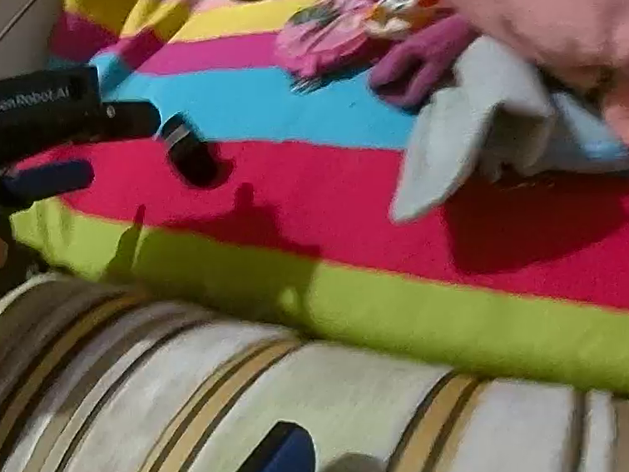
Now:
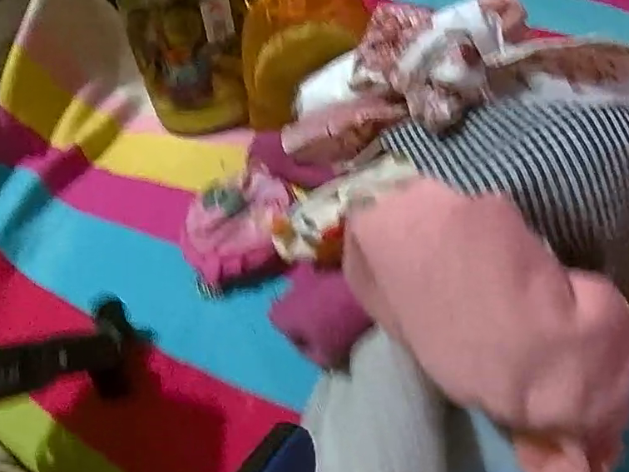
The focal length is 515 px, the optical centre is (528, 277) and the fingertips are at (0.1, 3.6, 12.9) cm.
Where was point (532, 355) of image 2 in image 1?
out of view
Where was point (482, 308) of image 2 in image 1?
out of view
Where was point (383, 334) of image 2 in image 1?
[485, 36]
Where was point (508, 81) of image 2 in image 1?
out of view
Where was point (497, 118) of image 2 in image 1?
out of view
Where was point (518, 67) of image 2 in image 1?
out of view
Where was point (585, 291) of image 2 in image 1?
out of view
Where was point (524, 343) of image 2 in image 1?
out of view
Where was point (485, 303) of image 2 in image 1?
out of view
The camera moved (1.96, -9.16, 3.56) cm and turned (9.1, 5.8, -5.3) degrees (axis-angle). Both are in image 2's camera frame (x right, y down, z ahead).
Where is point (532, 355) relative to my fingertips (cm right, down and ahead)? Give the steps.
Match in image 1: out of view, so can't triangulate
Estimated depth ≈ 14.3 cm
Right of the camera = (x − centre x) × depth ÷ focal length = (532 − 528) × 14.3 ÷ 515 = 0.1 cm
Down from the camera = (y − centre y) × depth ÷ focal length = (355 − 277) × 14.3 ÷ 515 = 2.2 cm
Offset = (right, down, depth) − fingertips = (0.1, 2.2, 14.3) − (0.1, 3.6, 12.9) = (0.0, -1.4, 1.4) cm
Between the fingers? no
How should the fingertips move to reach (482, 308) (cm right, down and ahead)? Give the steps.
Match in image 1: out of view, so can't triangulate
Estimated depth ≈ 14.2 cm
Right of the camera = (x − centre x) × depth ÷ focal length = (482 − 528) × 14.2 ÷ 515 = -1.3 cm
Down from the camera = (y − centre y) × depth ÷ focal length = (308 − 277) × 14.2 ÷ 515 = 0.9 cm
Offset = (right, down, depth) − fingertips = (-1.3, 0.9, 14.2) − (0.1, 3.6, 12.9) = (-1.4, -2.7, 1.3) cm
Between the fingers? no
